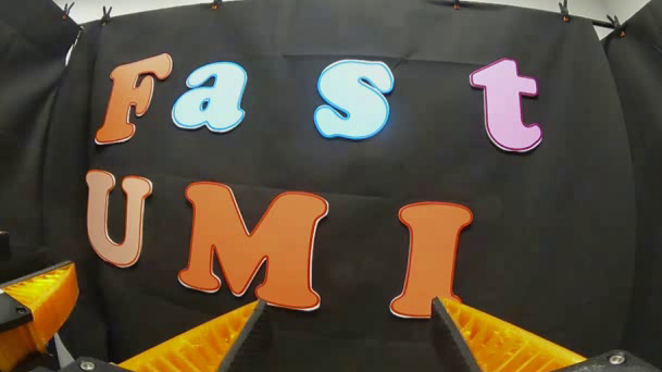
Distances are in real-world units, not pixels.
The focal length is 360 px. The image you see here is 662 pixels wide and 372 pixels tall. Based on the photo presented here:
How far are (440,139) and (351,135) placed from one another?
220 millimetres

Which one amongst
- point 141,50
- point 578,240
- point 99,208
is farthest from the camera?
point 141,50

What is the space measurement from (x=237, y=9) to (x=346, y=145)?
26.18 inches

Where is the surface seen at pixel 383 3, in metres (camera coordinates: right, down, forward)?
(0.164, -0.661, 0.973)

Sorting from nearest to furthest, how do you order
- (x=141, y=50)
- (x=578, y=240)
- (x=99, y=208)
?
(x=578, y=240) → (x=99, y=208) → (x=141, y=50)

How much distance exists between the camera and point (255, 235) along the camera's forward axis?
793mm

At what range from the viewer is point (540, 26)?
913 mm

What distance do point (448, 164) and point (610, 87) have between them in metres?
0.668

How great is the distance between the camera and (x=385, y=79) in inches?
34.46

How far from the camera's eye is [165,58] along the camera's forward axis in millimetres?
976

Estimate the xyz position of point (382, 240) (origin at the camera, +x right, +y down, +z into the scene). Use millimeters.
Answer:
(112, 140, 764)

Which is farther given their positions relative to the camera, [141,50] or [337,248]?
[141,50]

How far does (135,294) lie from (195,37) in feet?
2.986

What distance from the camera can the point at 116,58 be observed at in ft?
3.327

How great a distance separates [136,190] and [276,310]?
526 mm

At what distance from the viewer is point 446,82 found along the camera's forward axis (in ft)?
2.829

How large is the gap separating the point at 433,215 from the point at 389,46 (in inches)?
22.04

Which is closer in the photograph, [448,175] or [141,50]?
[448,175]

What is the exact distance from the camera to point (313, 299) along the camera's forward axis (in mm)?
752

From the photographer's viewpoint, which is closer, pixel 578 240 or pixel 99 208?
pixel 578 240

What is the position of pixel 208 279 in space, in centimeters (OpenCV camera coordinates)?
(-29.9, 26.3, 79.2)

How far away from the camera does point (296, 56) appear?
922 millimetres

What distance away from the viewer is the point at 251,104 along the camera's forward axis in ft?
2.913
